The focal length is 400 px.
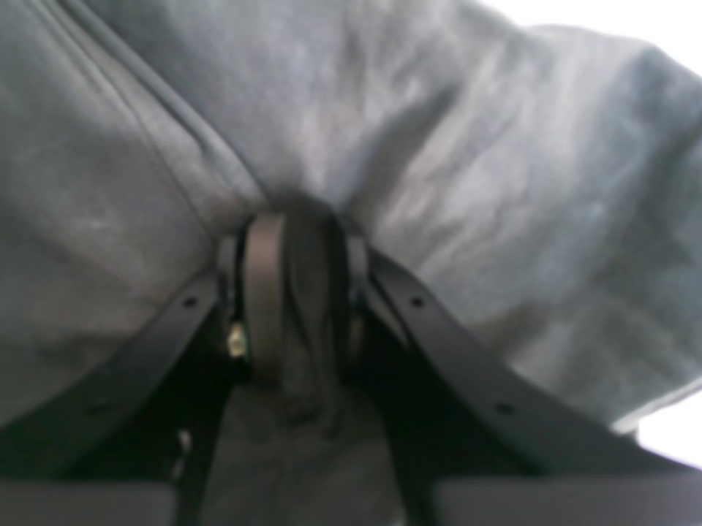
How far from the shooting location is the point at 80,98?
98 millimetres

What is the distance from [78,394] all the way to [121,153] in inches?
2.76

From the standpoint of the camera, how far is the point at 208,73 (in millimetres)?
103

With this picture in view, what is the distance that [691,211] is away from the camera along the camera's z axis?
125 mm

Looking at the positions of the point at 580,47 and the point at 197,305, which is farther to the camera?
the point at 580,47

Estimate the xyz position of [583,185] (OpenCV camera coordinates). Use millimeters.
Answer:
(66, -22, 123)

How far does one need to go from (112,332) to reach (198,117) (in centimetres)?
6.3

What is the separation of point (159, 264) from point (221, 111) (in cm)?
4.5

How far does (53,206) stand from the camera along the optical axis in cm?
9.9

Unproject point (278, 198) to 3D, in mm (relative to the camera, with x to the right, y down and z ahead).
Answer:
(-20, -18, 109)

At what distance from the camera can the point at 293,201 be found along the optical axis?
0.109m

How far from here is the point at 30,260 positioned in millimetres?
100

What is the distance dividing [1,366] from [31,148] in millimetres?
61

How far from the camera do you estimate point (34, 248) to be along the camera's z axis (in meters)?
0.100

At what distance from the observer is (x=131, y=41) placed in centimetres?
10.0

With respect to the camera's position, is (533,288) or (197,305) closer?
(197,305)

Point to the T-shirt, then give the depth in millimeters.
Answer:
(422, 145), 111 millimeters
